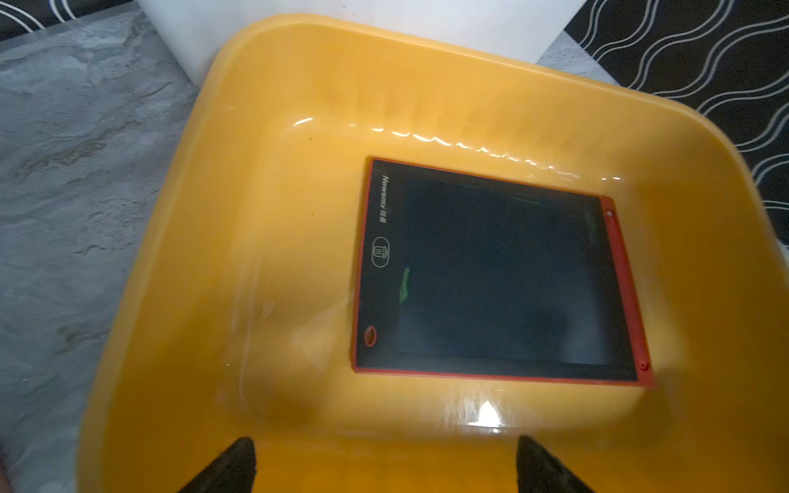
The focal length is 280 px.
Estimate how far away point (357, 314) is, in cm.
16.5
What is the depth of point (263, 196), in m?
0.173
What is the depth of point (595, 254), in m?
0.203
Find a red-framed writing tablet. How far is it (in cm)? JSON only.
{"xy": [495, 272], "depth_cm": 18.3}
